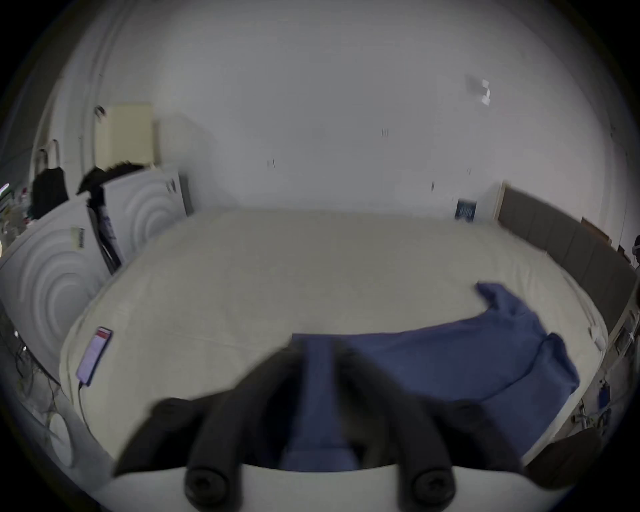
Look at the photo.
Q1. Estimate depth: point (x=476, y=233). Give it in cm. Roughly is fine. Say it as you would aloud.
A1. seventy-nine centimetres

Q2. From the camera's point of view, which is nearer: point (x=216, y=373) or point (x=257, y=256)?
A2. point (x=216, y=373)

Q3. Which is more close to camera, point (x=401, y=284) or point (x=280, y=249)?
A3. point (x=401, y=284)

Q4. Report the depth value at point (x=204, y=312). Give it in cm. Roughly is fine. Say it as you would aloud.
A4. thirty-three centimetres

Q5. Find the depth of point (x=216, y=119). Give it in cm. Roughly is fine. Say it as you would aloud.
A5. eighty-four centimetres

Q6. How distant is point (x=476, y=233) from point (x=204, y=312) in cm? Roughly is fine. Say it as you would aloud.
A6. one hundred nineteen centimetres

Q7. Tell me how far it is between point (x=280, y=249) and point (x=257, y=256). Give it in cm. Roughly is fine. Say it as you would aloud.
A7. seven centimetres

